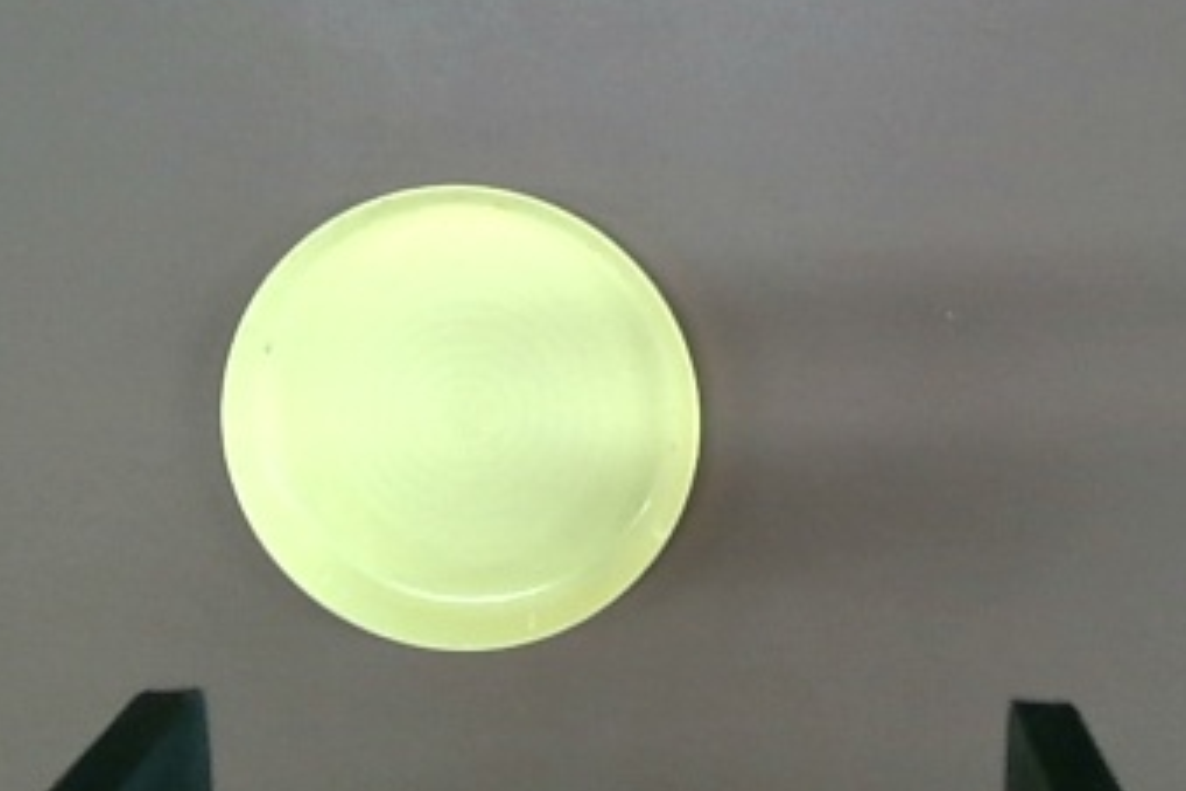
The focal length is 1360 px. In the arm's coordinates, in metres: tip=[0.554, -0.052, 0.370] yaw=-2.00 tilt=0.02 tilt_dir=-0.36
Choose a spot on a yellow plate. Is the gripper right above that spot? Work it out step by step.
Yellow plate: at (463, 390)
Going straight down, the gripper lands at: (673, 293)
Offset right in the picture ~ -0.084 m
Offset up in the picture ~ -0.038 m
Picture right, in the arm's axes = (cos(yaw), sin(yaw)) = (cos(-2.00), sin(-2.00)) = (-0.416, -0.909)
Picture up, in the arm's axes = (-sin(yaw), cos(yaw)) = (0.909, -0.416)
Move = offset right * picture right + offset up * picture up = -0.084 * (-0.416, -0.909) + (-0.038) * (0.909, -0.416) = (0.000, 0.092) m
Goal = tip + move = (0.554, -0.052) + (0.000, 0.092) = (0.554, 0.040) m
Distance to move = sqrt(0.000**2 + 0.092**2) = 0.092 m
Lined up (within 0.02 m)? 0.092 >= 0.02, so no
